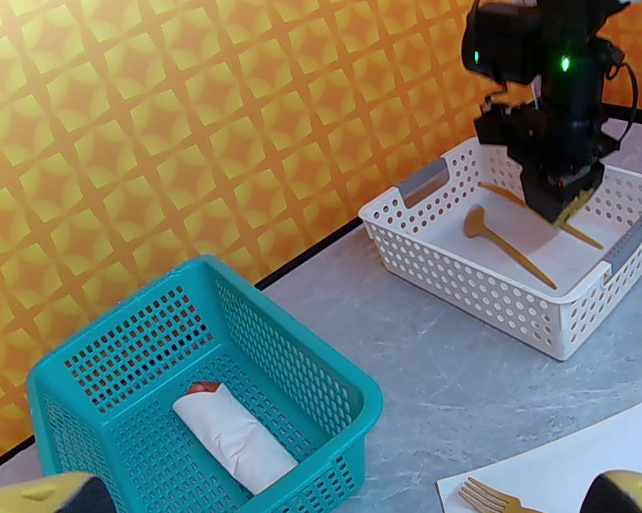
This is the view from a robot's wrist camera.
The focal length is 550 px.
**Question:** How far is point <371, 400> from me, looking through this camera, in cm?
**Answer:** 36.2 cm

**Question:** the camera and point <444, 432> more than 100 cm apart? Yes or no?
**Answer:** No

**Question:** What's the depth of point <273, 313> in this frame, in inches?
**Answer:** 18.9 in

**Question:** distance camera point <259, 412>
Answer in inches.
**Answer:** 20.8 in

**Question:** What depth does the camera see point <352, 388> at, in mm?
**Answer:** 384 mm

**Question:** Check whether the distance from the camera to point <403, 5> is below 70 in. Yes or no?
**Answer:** Yes

